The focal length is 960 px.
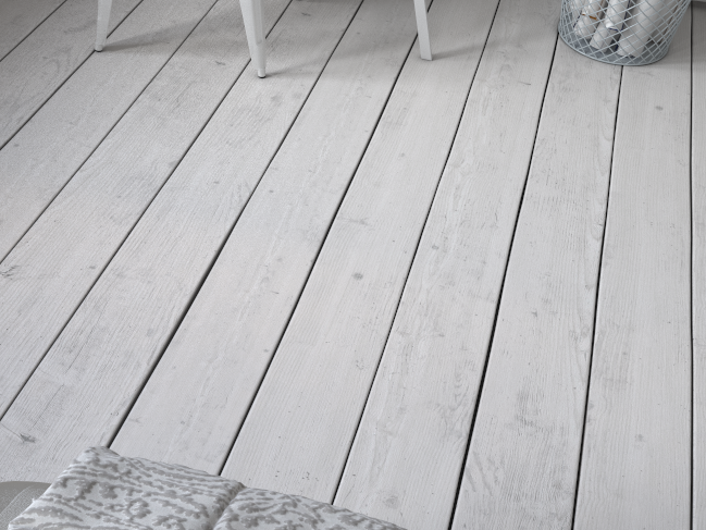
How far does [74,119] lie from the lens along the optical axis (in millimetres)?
2061

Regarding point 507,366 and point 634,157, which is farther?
point 634,157

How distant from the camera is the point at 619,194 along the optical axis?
6.55ft

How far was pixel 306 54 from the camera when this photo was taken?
91.1 inches

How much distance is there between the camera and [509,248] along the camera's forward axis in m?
1.89

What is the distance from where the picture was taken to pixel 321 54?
7.61 feet

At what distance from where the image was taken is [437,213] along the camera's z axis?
1.91 m

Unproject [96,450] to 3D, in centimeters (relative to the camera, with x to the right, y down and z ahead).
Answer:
(-21, 15, 81)

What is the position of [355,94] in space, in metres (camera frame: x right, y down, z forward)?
(0.01, -0.39, 2.20)

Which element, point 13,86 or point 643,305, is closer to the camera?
point 643,305

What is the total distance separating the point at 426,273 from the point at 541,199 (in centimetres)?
34

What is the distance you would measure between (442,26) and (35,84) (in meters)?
1.01

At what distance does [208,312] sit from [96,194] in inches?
15.4

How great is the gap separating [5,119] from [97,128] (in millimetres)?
192

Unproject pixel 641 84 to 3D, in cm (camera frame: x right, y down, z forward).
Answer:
(71, -44, 232)

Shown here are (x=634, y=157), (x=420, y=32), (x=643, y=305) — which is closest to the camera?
(x=643, y=305)

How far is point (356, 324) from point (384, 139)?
0.55 m

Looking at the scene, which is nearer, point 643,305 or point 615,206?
point 643,305

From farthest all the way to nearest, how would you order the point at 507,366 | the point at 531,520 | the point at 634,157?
the point at 634,157 → the point at 507,366 → the point at 531,520

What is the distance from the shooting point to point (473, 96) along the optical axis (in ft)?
7.31

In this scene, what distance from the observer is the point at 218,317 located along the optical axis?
1.67 m

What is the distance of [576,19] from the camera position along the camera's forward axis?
246cm

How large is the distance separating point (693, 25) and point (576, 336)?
4.20 feet
